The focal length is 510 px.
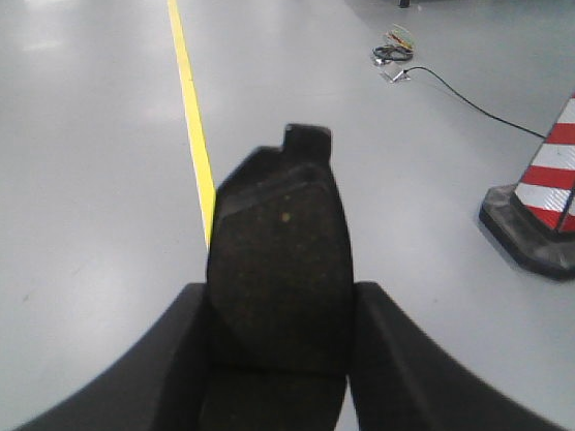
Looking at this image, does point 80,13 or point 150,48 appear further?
point 80,13

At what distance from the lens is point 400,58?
2.501 meters

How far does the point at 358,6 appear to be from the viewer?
3.084 metres

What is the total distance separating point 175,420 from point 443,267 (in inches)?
58.24

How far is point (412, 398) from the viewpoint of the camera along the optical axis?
0.085 m

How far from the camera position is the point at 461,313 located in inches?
53.79

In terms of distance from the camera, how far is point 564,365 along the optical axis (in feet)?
4.129

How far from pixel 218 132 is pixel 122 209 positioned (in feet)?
1.764

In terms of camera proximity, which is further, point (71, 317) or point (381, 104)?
point (381, 104)

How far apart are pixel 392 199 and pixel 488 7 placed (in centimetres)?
203.1

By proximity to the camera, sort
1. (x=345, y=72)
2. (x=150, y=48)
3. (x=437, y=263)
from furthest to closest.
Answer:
1. (x=150, y=48)
2. (x=345, y=72)
3. (x=437, y=263)

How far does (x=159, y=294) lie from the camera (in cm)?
139.0

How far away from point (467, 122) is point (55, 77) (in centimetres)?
185.6

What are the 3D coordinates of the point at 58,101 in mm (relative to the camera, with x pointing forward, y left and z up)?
(2172, 986, 490)

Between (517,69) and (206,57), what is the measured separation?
4.985ft

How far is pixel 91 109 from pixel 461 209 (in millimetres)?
1527

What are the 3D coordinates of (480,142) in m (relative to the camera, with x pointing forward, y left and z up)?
(1.978, -0.747, 0.286)

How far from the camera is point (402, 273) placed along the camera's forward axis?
1.468 m

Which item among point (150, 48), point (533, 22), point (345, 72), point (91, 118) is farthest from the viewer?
point (533, 22)

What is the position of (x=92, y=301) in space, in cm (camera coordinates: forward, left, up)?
(137.4, 52.1, -22.9)

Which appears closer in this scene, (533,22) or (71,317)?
(71,317)

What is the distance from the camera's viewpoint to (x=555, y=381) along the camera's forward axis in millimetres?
1227

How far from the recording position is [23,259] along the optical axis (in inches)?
58.43
